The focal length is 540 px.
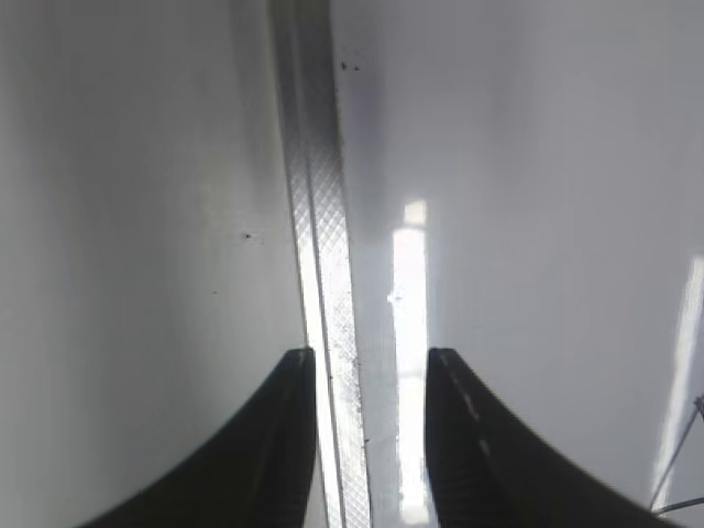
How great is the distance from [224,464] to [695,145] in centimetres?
18.3

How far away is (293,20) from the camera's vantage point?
164mm

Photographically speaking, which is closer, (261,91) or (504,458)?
(504,458)

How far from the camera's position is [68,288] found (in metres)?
0.186

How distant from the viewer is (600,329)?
20.3 centimetres

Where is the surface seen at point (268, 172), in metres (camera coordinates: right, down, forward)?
(-0.027, -0.024, 0.178)

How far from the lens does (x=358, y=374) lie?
20.1cm

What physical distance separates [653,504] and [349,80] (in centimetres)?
21.7

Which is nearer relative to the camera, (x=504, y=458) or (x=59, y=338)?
(x=504, y=458)

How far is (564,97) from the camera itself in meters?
0.176

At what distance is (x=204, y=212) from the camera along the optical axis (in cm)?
18.1

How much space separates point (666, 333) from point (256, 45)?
0.589 feet

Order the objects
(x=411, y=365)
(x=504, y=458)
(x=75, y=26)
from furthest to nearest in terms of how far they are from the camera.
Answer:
1. (x=411, y=365)
2. (x=75, y=26)
3. (x=504, y=458)

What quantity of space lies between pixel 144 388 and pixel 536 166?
0.525 ft

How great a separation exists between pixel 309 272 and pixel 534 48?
0.335 ft

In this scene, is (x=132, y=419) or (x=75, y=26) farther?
(x=132, y=419)

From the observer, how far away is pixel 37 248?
0.181 metres

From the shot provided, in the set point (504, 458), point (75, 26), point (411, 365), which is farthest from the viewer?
point (411, 365)

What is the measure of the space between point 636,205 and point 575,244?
2.4 cm

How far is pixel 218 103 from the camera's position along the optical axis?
0.560 feet

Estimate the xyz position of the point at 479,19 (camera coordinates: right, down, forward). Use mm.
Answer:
(39, -69, 167)

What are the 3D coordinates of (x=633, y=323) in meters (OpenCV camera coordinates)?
(0.105, 0.029, 0.204)

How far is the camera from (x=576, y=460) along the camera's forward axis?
22.2cm
